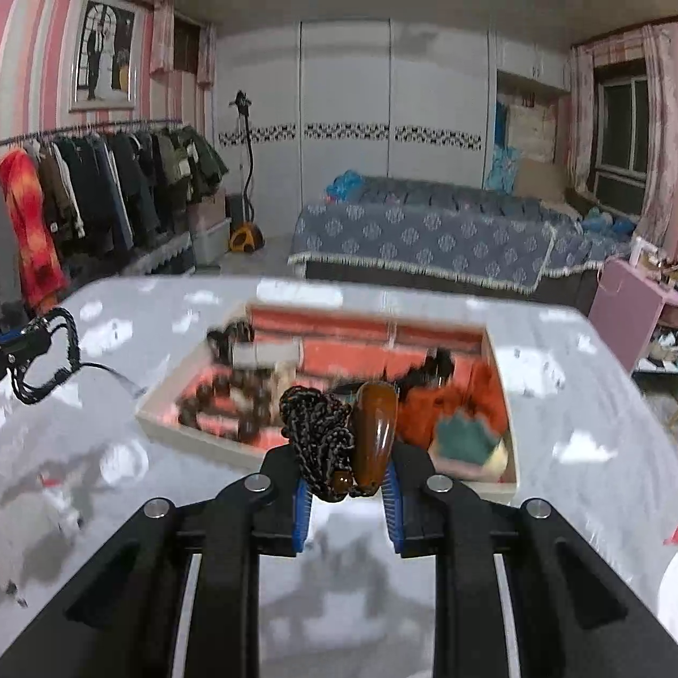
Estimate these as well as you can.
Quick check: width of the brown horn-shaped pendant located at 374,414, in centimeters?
Approx. 1 centimeter.
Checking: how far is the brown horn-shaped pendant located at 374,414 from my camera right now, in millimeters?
Approx. 95 millimeters.
